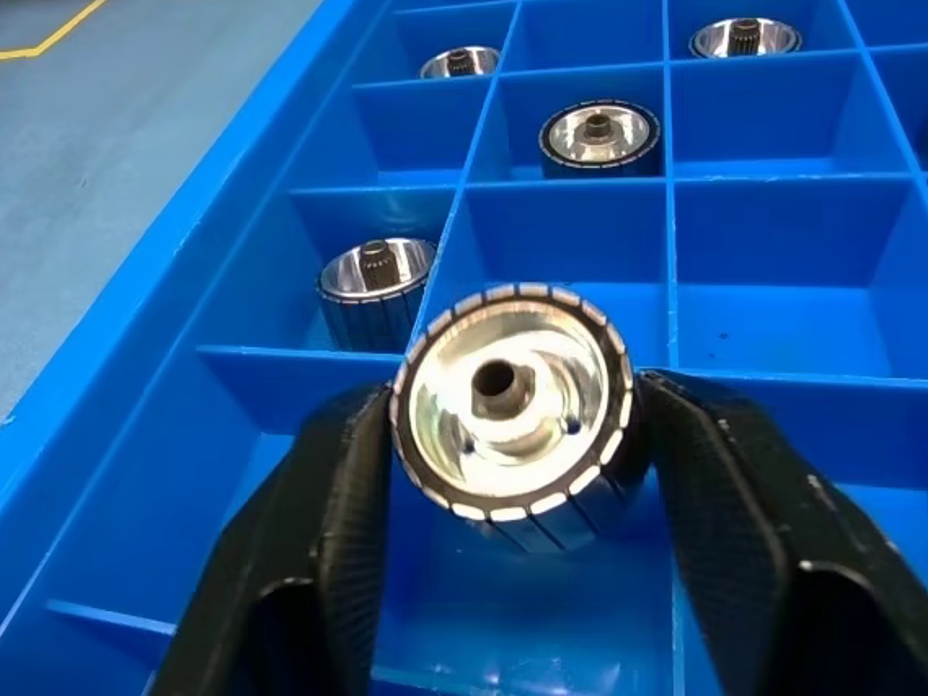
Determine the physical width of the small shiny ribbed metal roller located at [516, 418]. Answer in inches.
1.7 inches
